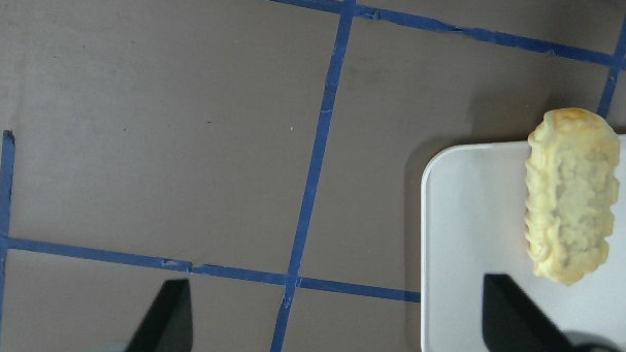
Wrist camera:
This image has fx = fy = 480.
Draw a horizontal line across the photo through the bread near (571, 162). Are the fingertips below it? Yes.
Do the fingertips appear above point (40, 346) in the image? Yes.
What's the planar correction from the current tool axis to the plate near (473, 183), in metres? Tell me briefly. The gripper should go 0.138 meters right and 0.030 meters down.
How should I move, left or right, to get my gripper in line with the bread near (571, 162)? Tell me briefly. Confirmed: right.
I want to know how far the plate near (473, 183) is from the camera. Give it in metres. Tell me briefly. Roughly 0.411 meters from the viewpoint.
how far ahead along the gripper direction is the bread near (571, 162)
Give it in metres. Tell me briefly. I'd say 0.207 meters.
